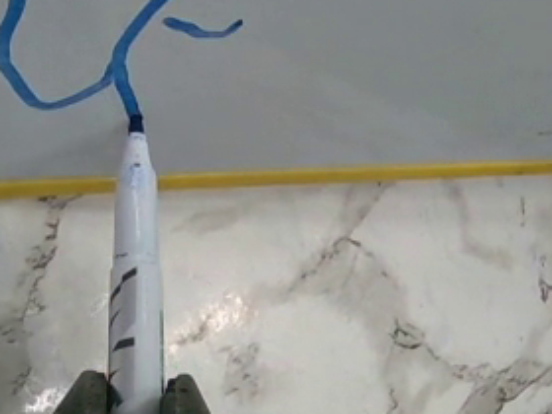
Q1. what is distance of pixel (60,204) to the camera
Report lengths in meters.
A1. 0.182 meters

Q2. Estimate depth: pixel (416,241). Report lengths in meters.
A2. 0.250 meters

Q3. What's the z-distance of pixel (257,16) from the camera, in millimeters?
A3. 146 millimeters

